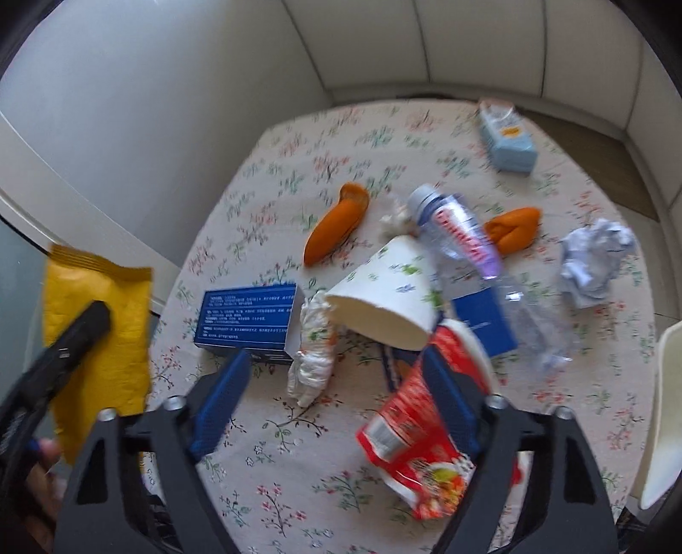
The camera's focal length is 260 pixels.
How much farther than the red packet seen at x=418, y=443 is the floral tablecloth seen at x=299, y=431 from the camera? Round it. 8 cm
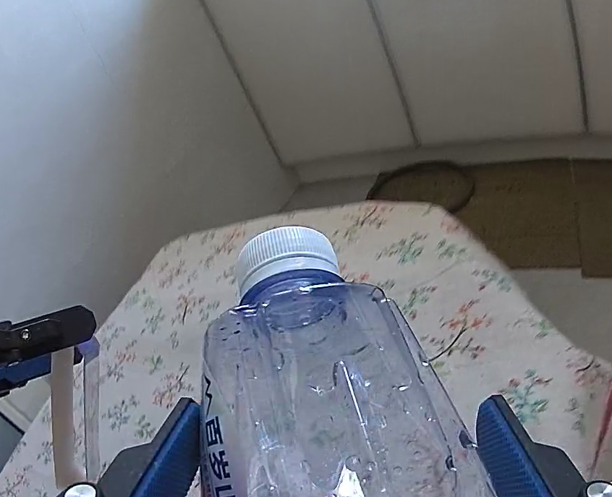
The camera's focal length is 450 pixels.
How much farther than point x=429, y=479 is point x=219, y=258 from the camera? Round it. 49 cm
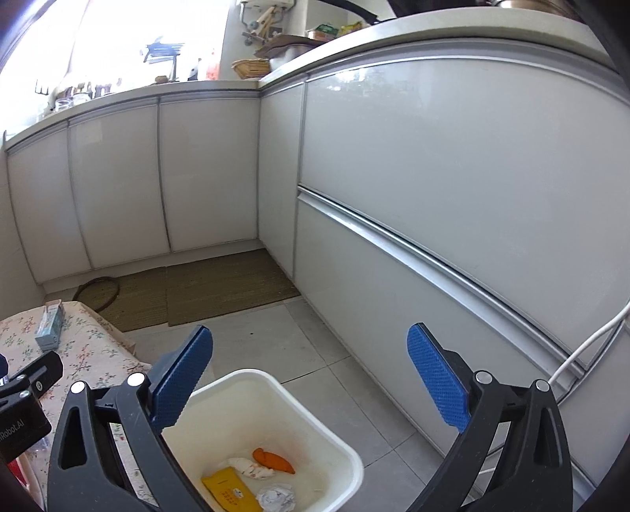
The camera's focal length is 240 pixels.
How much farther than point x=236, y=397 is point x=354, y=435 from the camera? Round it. 14 cm
